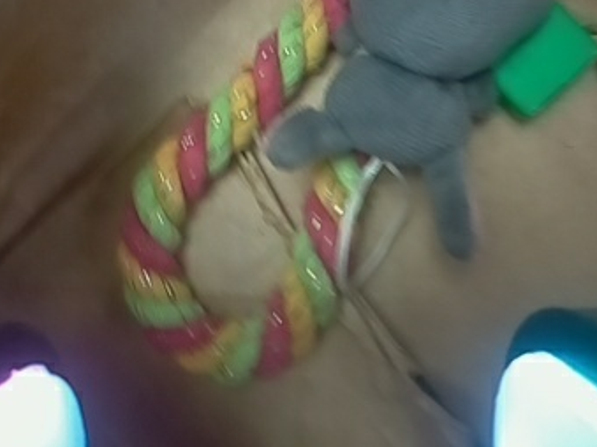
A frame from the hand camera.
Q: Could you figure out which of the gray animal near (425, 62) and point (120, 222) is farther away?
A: point (120, 222)
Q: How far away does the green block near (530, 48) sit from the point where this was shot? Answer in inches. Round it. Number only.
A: 6
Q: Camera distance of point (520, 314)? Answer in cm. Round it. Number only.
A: 18
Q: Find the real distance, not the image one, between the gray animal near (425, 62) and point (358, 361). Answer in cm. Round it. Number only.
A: 9
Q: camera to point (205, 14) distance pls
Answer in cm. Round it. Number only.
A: 17
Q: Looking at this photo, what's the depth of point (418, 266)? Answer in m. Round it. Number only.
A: 0.18
